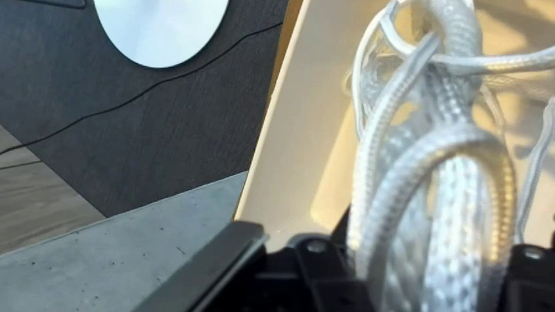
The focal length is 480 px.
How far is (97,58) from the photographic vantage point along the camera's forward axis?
1.850 metres

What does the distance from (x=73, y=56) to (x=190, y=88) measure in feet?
1.965

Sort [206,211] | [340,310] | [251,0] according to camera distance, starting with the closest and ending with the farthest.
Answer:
[340,310]
[206,211]
[251,0]

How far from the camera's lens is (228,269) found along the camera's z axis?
0.117 m

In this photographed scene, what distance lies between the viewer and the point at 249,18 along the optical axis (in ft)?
4.899

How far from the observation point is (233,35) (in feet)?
5.009

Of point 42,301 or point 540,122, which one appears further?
point 42,301

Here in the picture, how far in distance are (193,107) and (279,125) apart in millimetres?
1224

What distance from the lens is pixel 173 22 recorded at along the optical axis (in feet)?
5.278

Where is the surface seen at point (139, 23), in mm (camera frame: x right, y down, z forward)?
(-474, -456, 1682)

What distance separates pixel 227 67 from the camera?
61.16 inches

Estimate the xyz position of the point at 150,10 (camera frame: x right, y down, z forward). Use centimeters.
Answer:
(-42.9, -49.0, 164.8)

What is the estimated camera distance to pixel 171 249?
2.766ft

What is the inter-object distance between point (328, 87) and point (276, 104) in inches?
3.26

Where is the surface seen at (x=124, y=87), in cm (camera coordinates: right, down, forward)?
(-56.6, -25.4, 179.7)

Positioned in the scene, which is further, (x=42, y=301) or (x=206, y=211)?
(x=206, y=211)

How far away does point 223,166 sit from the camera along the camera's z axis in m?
1.615

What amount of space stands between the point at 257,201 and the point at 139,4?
1373 mm

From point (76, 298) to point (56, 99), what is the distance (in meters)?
1.515

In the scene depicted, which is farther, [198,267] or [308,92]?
[308,92]

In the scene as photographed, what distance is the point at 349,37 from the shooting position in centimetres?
48.7

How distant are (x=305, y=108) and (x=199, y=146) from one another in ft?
3.958

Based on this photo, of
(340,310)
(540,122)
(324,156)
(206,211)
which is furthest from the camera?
(206,211)
